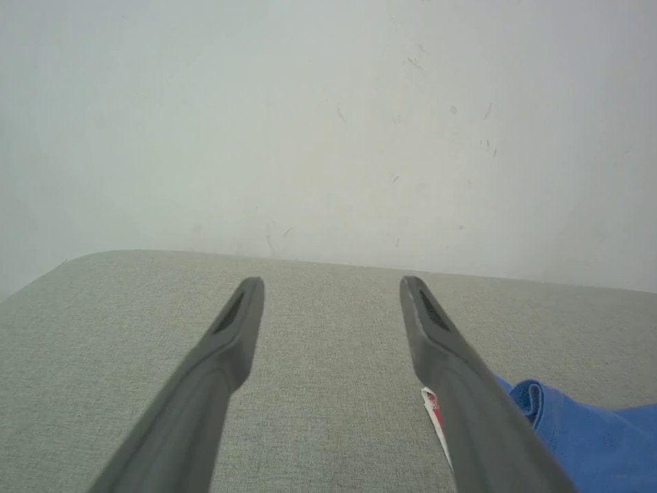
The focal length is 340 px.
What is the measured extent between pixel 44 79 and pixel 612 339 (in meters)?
0.91

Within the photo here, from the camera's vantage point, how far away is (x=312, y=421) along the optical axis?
0.26 m

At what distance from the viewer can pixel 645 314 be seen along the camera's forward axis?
43.9 centimetres

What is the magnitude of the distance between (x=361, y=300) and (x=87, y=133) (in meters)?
0.56

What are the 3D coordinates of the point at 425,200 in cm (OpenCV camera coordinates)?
(19.0, -9.0, 65.5)

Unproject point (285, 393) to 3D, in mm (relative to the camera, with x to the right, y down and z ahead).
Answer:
(-36, 121, 282)

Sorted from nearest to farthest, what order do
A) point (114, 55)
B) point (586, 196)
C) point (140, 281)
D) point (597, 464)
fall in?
point (597, 464)
point (140, 281)
point (114, 55)
point (586, 196)

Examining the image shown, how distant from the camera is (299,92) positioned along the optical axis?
565 millimetres

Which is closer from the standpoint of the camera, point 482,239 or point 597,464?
point 597,464

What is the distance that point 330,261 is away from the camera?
714 millimetres

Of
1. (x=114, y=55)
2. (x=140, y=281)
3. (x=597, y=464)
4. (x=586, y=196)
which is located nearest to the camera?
(x=597, y=464)

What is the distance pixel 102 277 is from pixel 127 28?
39.0cm

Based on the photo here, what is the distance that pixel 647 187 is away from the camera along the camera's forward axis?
0.64 m

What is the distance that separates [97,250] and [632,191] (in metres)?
1.10

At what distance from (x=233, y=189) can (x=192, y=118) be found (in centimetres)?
14.0

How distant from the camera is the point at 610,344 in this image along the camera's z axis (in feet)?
1.20

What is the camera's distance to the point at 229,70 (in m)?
0.55

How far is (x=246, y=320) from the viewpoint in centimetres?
8.5

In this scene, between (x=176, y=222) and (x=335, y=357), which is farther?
(x=176, y=222)

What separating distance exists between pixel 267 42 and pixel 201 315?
0.43 meters

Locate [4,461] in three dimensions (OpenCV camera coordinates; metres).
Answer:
(-0.219, 0.146, 0.226)

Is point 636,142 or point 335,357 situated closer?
point 335,357

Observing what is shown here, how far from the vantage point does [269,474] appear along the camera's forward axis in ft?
0.74
